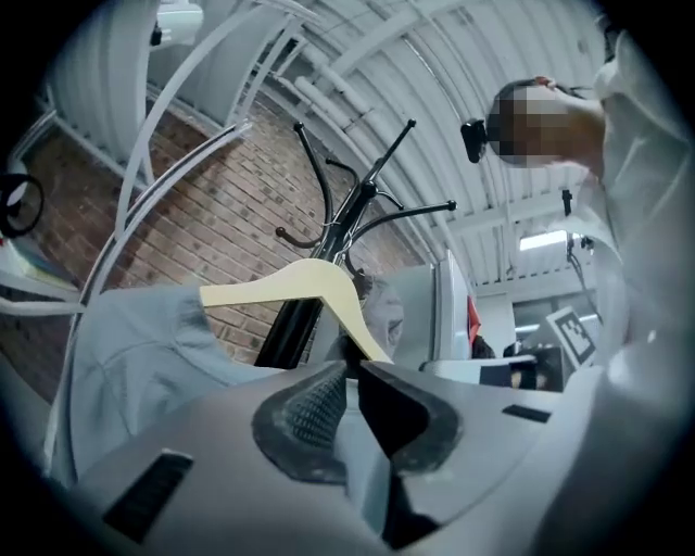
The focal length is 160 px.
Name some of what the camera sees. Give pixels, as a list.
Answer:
- hanger (290, 287)

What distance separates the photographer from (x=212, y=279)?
50.8cm

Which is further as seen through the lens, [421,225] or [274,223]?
[421,225]

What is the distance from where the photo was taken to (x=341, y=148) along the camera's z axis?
111.0cm

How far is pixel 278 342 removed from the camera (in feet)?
0.666

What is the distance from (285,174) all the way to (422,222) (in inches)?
51.55

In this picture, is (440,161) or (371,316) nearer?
(371,316)

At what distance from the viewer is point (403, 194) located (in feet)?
4.253

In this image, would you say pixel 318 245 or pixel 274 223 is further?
pixel 274 223

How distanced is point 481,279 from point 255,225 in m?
3.490

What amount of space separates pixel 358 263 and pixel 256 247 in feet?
2.143

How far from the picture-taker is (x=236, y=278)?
1.881ft

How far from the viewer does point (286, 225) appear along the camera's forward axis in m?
0.763

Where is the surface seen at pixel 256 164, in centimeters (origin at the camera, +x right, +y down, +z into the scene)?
(-48.1, -60.3, 67.8)

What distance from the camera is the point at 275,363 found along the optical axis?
19.4cm

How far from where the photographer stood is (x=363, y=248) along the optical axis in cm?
116.8

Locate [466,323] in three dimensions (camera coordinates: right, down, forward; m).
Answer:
(0.384, 0.140, 0.465)

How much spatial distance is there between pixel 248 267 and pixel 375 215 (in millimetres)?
1127
